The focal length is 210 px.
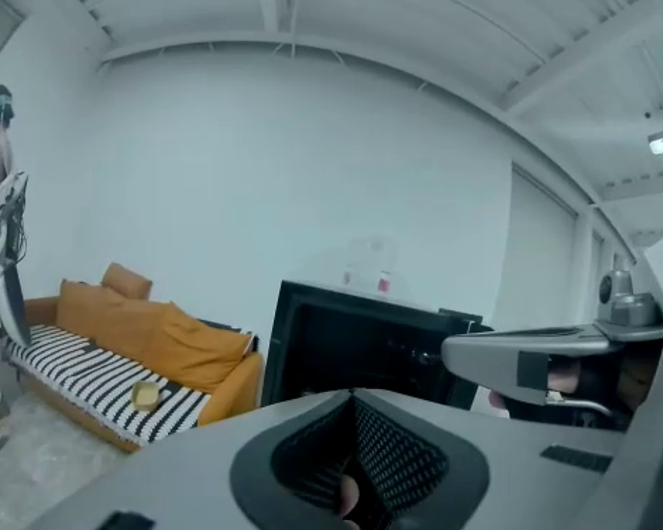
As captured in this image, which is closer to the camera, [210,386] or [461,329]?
[461,329]

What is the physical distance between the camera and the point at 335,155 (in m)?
1.327

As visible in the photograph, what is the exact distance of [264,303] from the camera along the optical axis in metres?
1.248

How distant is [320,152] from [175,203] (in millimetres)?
986

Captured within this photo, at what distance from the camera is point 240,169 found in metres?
1.268

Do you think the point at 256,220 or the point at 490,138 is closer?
the point at 256,220

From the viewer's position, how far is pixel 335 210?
4.295ft

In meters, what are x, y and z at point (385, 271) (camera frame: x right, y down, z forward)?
(0.275, 0.030, 1.059)

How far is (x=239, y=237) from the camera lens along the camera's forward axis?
1.251 metres

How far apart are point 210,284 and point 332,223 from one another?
2.728ft

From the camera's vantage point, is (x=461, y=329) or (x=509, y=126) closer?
(x=461, y=329)

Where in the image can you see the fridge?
(356, 343)

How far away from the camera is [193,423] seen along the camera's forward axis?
644 millimetres

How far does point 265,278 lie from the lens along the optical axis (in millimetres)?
1255

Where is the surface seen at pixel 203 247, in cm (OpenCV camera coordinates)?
(-78.6, -12.2, 122.9)

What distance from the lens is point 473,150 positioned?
1443 millimetres

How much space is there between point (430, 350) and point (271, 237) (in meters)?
1.092

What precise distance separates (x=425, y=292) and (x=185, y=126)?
202.3cm
